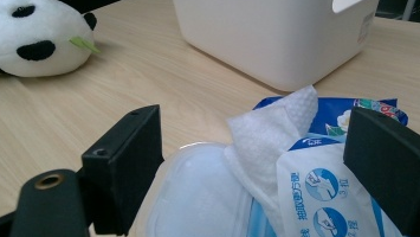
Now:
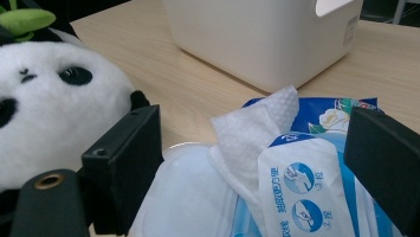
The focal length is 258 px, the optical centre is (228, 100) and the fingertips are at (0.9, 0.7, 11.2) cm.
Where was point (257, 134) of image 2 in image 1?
[276, 136]
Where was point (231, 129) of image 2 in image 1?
[248, 131]
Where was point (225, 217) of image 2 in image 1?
[240, 221]
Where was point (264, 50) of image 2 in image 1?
[277, 47]
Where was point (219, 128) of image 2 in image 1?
[235, 129]
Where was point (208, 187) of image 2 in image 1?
[222, 189]
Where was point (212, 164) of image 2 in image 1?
[226, 165]
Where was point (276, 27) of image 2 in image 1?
[291, 24]
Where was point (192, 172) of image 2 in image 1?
[205, 173]
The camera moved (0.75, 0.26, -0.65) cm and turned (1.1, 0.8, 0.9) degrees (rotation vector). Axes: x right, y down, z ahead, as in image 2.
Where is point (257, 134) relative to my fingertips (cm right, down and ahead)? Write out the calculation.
Same point in image 1: (276, 136)
Lens distortion: small
Corrected for the turn = (276, 136) rotated by (-1.1, -0.8, -0.9) degrees = (273, 140)
Shift in x = 273 - 257 = 16 px
Pixels from centre = 273 - 228 = 45 px
Depth = (focal length * move right - pixels from centre * move ahead) / shift = (258 * 0.75 - 45 * (-0.65)) / 16 = (193.5 - (-29.25)) / 16 = 222.75 / 16 = 13.9 cm
Right of the camera = (x - centre x) * depth / focal length = (257 - 228) * 13.9 / 258 = 1.6 cm
Down from the camera = (y - centre y) * depth / focal length = (134 - 100) * 13.9 / 258 = 1.8 cm
From the fingertips = (right, down, depth) - fingertips = (1.6, 1.8, 13.9) - (0.9, 0.7, 11.2) = (0.7, 1.1, 2.7) cm
Between the fingers? no
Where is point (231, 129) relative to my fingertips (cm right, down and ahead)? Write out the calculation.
Same point in image 1: (248, 131)
Lens distortion: small
Corrected for the turn = (248, 131) rotated by (-1.1, -0.8, -0.9) degrees = (245, 136)
Shift in x = 245 - 231 = 14 px
Pixels from centre = 245 - 228 = 17 px
Depth = (focal length * move right - pixels from centre * move ahead) / shift = (258 * 0.75 - 17 * (-0.65)) / 14 = (193.5 - (-11.05)) / 14 = 204.55 / 14 = 14.6 cm
Right of the camera = (x - centre x) * depth / focal length = (231 - 228) * 14.6 / 258 = 0.2 cm
Down from the camera = (y - centre y) * depth / focal length = (129 - 100) * 14.6 / 258 = 1.6 cm
From the fingertips = (right, down, depth) - fingertips = (0.2, 1.6, 14.6) - (0.9, 0.7, 11.2) = (-0.7, 0.9, 3.4) cm
Between the fingers? no
